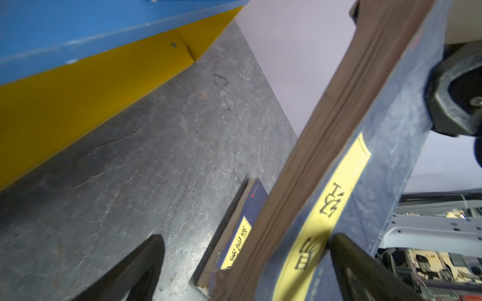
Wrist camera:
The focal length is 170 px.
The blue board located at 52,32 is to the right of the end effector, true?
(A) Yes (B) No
(B) No
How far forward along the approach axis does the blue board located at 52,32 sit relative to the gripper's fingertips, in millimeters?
13 mm
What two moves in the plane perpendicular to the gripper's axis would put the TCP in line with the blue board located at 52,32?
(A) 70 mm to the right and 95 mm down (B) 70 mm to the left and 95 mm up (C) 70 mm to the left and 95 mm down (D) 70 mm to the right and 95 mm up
(B) 70 mm to the left and 95 mm up
